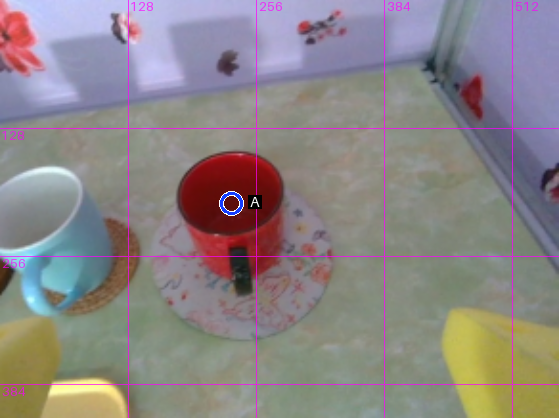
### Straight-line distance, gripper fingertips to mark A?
Around 0.294 metres.

